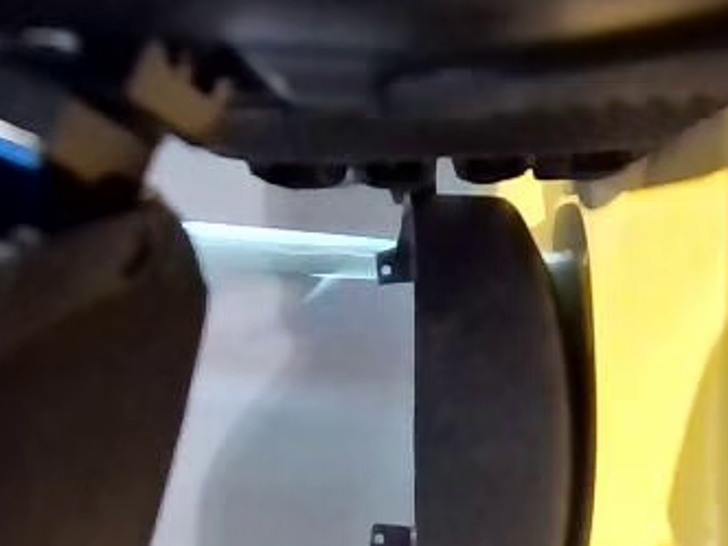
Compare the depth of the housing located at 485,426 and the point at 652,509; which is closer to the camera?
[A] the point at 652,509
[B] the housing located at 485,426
[A] the point at 652,509
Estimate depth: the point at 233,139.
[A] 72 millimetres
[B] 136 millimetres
[A] 72 millimetres
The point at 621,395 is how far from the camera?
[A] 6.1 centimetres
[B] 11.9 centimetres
[B] 11.9 centimetres
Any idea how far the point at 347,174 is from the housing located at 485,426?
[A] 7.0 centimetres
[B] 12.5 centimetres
[A] 7.0 centimetres
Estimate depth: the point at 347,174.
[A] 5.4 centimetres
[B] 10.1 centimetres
[B] 10.1 centimetres
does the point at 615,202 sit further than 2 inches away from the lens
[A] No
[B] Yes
[B] Yes
